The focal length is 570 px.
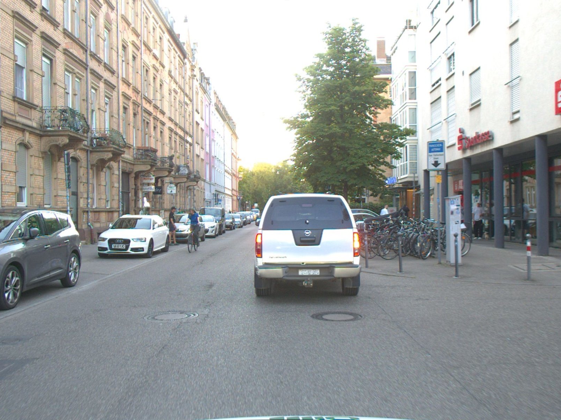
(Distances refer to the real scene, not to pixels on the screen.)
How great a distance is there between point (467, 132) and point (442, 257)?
662 cm

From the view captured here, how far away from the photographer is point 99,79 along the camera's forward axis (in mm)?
28622

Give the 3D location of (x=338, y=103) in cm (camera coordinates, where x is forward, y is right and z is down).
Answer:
(3418, 348, -614)

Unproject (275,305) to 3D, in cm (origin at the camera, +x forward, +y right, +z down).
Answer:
(932, -9, 149)

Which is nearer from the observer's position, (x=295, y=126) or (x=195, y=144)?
(x=295, y=126)

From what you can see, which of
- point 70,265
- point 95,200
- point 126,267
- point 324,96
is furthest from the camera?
point 324,96

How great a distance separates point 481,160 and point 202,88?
46.5 meters

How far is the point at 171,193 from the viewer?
45234 mm

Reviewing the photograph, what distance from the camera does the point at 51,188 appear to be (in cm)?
2305

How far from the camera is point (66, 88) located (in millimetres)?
24258

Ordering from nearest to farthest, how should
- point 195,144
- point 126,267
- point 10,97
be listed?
point 126,267 → point 10,97 → point 195,144

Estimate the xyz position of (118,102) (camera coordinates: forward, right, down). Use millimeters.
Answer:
(32054, -9145, -5837)

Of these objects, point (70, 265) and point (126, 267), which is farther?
point (126, 267)

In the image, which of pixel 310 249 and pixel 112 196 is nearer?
pixel 310 249

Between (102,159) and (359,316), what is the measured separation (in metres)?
21.9

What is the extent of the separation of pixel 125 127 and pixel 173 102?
49.6ft

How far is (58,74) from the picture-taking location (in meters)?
23.4

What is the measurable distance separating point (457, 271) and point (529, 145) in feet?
23.5

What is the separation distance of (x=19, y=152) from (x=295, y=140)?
65.2 ft

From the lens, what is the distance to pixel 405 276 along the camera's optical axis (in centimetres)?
1328

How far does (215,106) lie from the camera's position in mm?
77265

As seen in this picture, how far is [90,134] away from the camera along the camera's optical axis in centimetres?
2728

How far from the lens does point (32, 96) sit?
2106 centimetres
